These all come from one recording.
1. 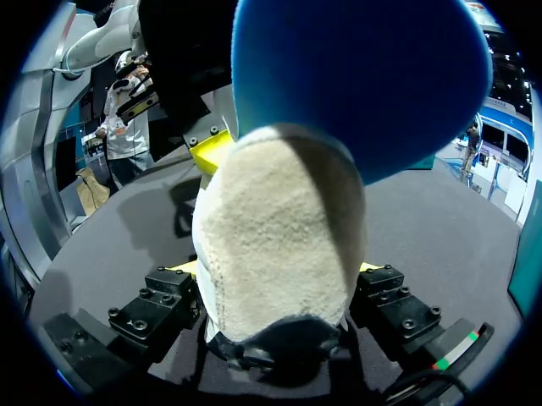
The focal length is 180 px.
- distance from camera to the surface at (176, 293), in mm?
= 61
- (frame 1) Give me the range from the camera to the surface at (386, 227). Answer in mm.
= 194
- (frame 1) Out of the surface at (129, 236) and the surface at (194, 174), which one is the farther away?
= surface at (194, 174)
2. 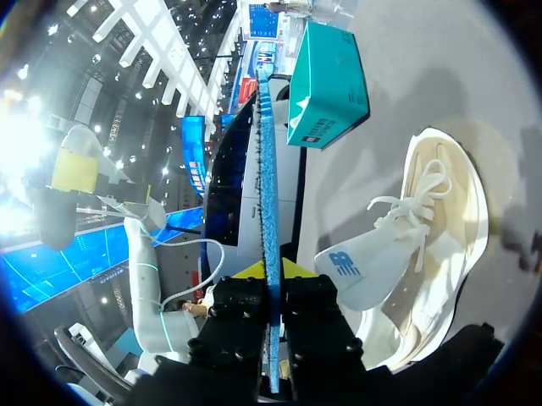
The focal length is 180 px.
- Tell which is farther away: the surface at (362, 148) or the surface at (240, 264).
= surface at (240, 264)
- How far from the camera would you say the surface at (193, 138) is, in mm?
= 5981
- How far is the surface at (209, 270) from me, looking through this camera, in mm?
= 2615
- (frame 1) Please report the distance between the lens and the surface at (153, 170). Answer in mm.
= 434
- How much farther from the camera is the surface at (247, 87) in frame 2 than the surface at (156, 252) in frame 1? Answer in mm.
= 5800
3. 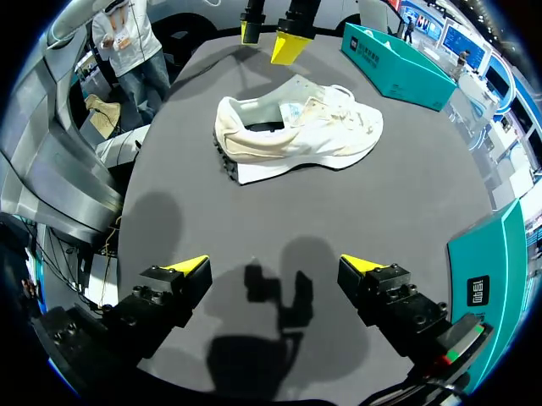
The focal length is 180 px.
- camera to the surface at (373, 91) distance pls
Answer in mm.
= 388
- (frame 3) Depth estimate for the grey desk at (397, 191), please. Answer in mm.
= 261
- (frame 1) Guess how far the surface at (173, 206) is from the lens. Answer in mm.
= 251
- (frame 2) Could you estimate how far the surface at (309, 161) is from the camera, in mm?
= 877
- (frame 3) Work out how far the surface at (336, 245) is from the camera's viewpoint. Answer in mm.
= 230
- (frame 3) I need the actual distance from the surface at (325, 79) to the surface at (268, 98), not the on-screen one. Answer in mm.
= 284
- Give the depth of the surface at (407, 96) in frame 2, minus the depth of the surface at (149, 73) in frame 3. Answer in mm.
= -580
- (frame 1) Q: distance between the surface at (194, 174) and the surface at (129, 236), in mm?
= 227
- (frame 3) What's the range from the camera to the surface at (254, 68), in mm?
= 431
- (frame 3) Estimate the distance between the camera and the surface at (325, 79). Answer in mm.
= 400
